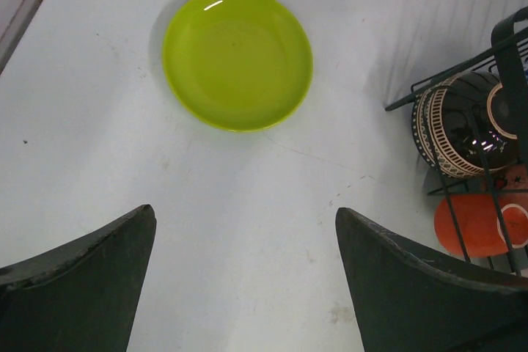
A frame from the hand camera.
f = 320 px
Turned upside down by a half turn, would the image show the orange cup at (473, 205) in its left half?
yes
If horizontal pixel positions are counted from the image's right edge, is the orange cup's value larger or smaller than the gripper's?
smaller
